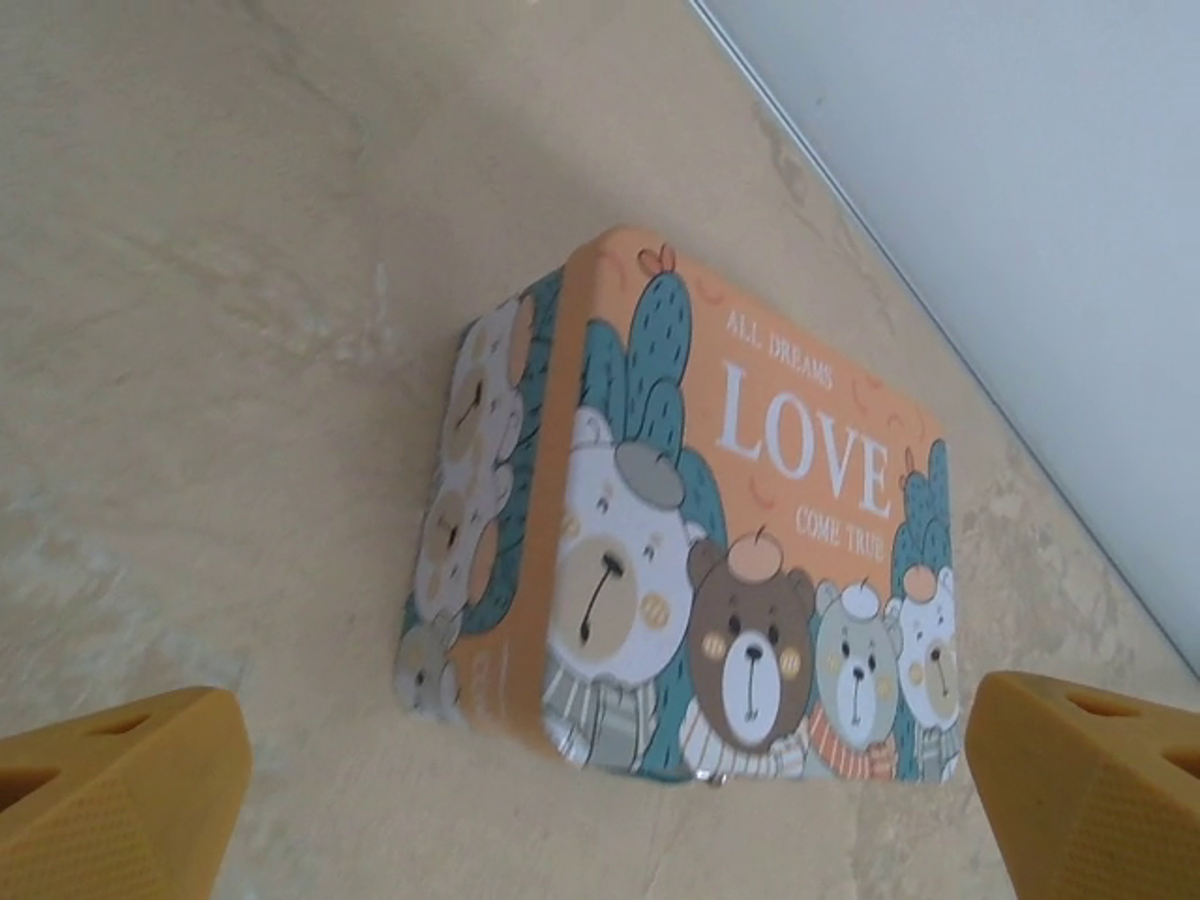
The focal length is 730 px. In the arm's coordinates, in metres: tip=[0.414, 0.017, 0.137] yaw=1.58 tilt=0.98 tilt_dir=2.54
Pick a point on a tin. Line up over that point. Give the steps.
Tin: at (752, 544)
Where the gripper would land: (284, 688)
Offset right in the picture ≈ 0.092 m
Offset up in the picture ≈ 0.037 m
Picture right, in the arm's axes = (cos(yaw), sin(yaw)) = (cos(1.58), sin(1.58)) = (-0.009, 1.000)
Picture up, in the arm's axes = (-sin(yaw), cos(yaw)) = (-1.000, -0.009)
Move = offset right * picture right + offset up * picture up = 0.092 * (-0.009, 1.000) + 0.037 * (-1.000, -0.009) = (-0.038, 0.092) m
Goal = tip + move = (0.414, 0.017) + (-0.038, 0.092) = (0.376, 0.109) m
Distance to move = sqrt((-0.038)^2 + 0.092^2) = 0.100 m
Lined up to begin with (within 0.02 m)? 0.100 >= 0.02, so no
